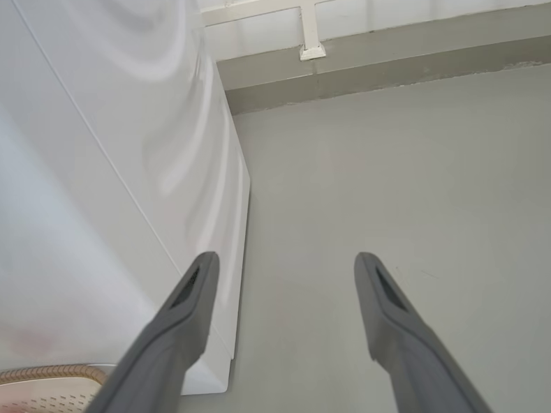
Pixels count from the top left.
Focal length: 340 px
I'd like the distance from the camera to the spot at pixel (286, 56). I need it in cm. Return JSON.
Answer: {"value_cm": 94.3}
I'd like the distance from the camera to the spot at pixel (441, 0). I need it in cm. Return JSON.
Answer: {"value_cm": 91.8}
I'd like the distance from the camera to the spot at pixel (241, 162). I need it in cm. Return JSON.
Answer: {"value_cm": 63.4}
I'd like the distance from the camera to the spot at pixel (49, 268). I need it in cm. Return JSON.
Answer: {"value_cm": 23.5}
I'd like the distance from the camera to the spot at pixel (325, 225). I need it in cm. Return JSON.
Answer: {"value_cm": 58.0}
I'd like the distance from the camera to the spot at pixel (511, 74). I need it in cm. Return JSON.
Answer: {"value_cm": 78.3}
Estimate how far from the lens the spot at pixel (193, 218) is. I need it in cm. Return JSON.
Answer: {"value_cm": 36.4}
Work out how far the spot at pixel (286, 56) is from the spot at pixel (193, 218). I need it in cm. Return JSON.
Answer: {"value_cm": 73.0}
